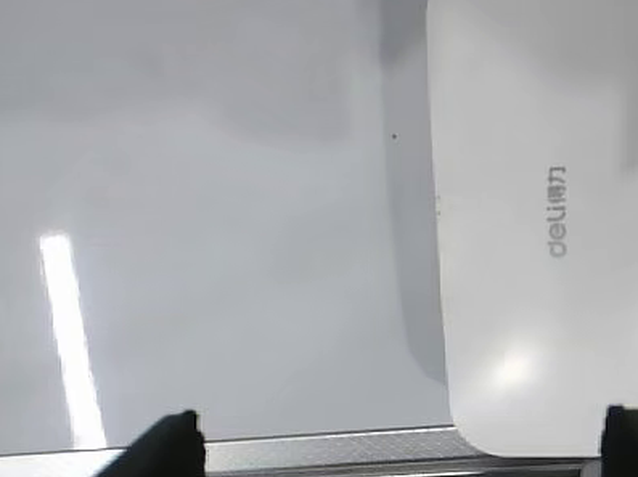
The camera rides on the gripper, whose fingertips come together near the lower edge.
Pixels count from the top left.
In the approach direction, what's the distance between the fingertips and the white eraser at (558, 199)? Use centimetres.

10 centimetres

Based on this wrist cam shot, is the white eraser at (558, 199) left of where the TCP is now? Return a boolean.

false

